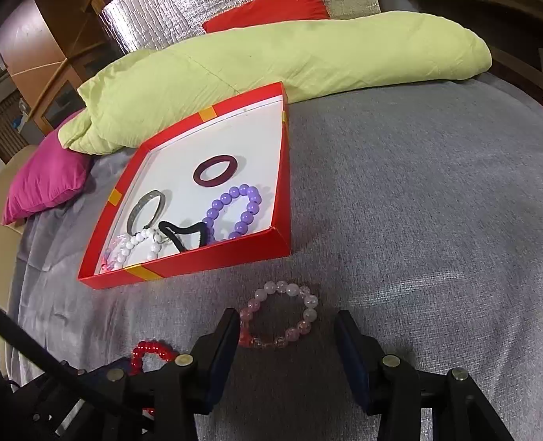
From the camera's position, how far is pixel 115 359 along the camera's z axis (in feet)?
0.52

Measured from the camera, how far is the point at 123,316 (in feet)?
0.61

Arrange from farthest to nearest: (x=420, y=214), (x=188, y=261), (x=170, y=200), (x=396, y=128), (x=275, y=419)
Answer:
1. (x=170, y=200)
2. (x=396, y=128)
3. (x=188, y=261)
4. (x=420, y=214)
5. (x=275, y=419)

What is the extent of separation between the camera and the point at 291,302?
0.14m

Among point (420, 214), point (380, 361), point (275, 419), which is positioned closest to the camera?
point (380, 361)

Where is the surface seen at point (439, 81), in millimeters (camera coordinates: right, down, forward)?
(247, -224, 258)

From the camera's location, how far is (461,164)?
15.9 centimetres

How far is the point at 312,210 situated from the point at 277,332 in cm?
9.2

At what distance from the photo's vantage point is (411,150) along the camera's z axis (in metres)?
0.19

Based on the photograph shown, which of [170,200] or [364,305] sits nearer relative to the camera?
[364,305]

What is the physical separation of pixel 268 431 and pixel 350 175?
0.630ft

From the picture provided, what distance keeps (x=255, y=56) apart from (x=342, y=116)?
0.526 feet

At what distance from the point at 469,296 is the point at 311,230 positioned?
11.5cm

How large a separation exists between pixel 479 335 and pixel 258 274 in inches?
5.73

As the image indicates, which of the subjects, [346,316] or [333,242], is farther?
[333,242]

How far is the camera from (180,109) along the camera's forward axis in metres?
0.34

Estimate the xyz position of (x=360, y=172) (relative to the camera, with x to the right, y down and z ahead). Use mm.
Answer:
(72, -41, 188)

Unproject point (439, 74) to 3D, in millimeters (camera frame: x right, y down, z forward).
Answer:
(234, -224, 240)

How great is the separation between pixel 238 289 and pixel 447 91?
36.2 centimetres

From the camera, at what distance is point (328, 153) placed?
21.7cm

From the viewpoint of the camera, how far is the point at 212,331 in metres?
0.14

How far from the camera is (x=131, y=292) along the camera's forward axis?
202mm

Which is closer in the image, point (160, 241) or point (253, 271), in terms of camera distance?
point (253, 271)
